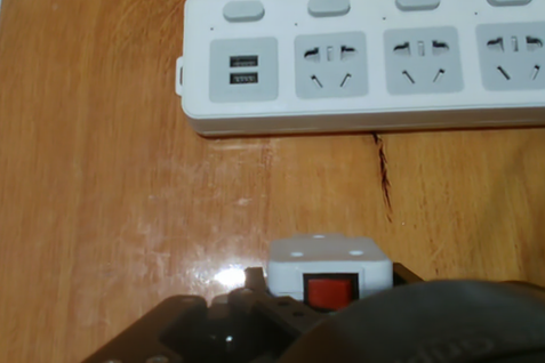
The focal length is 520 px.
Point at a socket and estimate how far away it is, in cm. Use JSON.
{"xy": [517, 47], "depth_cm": 23.8}
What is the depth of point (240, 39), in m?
0.255
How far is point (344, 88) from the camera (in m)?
0.243
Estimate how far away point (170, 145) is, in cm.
27.7
